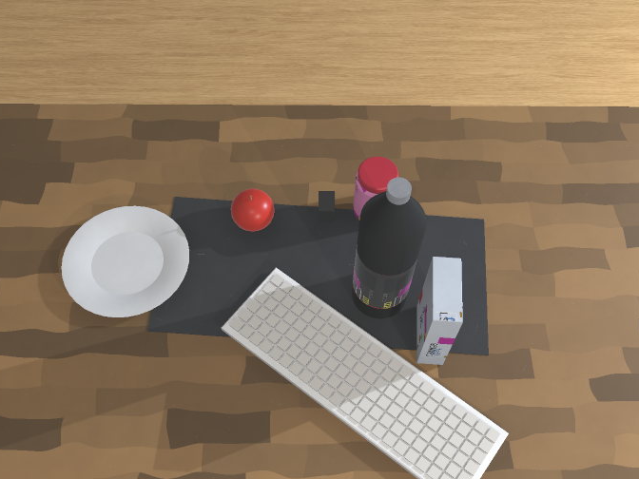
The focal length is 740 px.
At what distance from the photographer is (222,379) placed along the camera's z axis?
110.1 centimetres

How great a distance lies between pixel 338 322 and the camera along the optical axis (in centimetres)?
112.5

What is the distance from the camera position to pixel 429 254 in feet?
3.945

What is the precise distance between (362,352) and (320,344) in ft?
0.210

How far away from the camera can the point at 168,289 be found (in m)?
1.154

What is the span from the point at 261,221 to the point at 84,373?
0.349 m

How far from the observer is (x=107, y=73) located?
2.231 m

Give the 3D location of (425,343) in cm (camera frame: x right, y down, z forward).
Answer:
(15.0, 14.8, 103.8)

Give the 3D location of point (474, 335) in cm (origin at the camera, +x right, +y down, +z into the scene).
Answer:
(24.2, 15.0, 113.4)

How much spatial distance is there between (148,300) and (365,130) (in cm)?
48.5

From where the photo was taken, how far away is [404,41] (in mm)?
2309

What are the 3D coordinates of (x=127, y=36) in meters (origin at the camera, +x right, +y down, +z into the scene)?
(-0.591, -0.628, 2.303)

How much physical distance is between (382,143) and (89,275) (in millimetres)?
542

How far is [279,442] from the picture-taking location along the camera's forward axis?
105.7cm

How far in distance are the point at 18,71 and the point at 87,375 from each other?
143.7cm

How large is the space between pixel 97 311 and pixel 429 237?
0.539m

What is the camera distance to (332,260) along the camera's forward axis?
3.921 feet

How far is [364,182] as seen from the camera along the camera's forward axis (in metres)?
1.134
